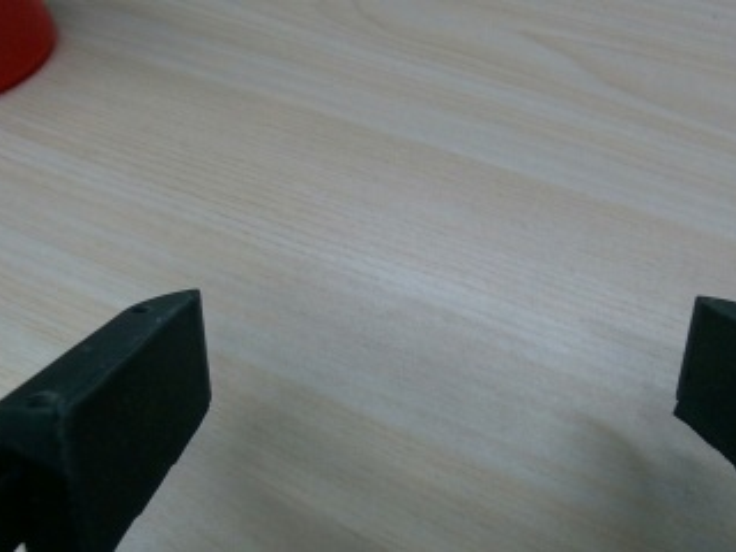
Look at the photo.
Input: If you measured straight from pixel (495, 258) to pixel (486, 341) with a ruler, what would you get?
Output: 2.4 centimeters
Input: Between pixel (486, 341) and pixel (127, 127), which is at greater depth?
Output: Pixel (127, 127)
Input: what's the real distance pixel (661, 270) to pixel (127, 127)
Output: 15.8 centimeters
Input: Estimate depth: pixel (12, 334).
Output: 11.9 centimeters
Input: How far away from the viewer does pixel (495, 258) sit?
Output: 12.6 centimeters
